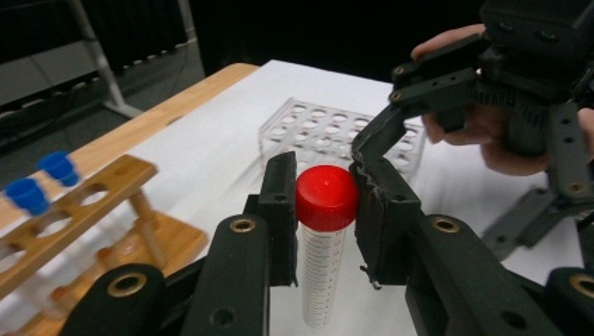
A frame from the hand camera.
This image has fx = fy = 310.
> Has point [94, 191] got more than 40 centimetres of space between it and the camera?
No
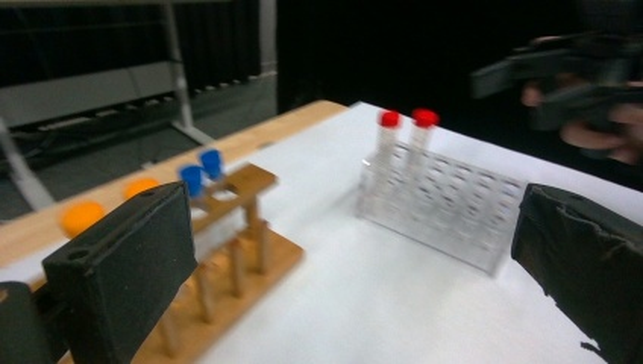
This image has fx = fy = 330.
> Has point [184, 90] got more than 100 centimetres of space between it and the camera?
Yes
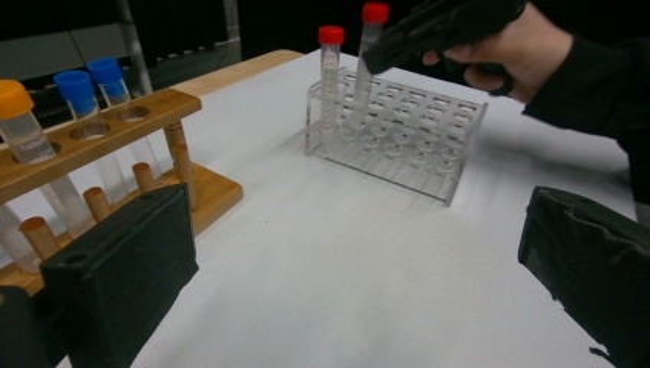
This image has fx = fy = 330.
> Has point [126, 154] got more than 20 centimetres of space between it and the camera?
Yes
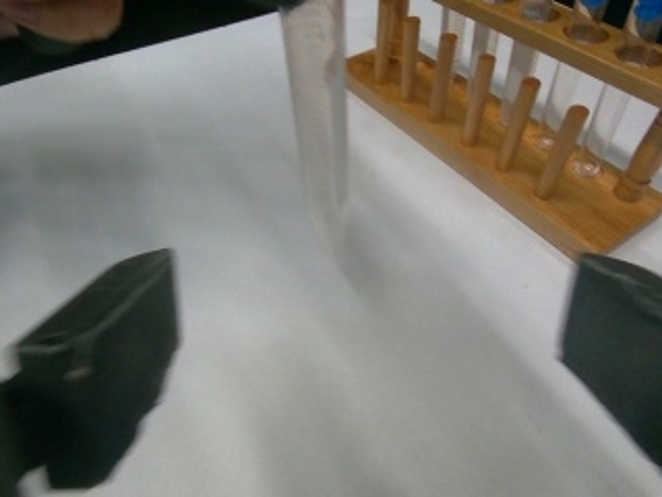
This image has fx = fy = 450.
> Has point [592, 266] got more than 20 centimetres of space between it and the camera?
No
